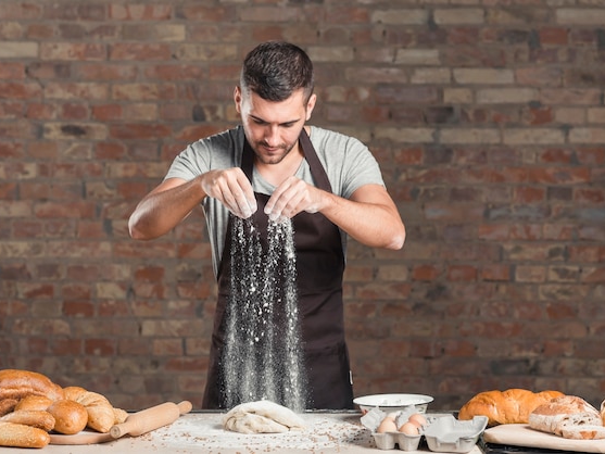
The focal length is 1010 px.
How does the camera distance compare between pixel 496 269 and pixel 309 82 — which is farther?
pixel 496 269

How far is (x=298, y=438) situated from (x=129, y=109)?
2.38 metres

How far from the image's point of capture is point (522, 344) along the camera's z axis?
4313 mm

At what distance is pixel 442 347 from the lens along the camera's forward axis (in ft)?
14.2

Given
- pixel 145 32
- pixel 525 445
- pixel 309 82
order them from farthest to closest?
1. pixel 145 32
2. pixel 309 82
3. pixel 525 445

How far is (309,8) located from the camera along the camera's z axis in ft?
14.0

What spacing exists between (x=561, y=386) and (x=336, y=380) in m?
1.65

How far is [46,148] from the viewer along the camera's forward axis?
4.31m

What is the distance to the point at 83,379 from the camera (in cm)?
436

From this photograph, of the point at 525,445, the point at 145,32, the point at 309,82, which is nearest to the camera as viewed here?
the point at 525,445

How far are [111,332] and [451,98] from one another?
69.5 inches

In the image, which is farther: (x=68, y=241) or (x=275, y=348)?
(x=68, y=241)

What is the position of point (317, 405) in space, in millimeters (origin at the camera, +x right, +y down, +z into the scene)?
(45, 529, 2984)

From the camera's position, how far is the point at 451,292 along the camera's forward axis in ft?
14.1

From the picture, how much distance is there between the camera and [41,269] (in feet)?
14.2

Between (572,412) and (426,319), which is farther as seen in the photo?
(426,319)

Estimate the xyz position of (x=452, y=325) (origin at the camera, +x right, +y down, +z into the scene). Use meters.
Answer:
(0.64, 0.42, 4.31)

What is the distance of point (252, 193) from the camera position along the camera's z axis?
8.49 feet

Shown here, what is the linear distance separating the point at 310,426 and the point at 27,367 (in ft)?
7.73

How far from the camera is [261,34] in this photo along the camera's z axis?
4.27 metres

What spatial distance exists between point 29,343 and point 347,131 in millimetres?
1641

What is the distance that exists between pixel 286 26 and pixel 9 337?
179 cm

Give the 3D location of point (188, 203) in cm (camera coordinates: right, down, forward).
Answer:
(-32, -7, 284)
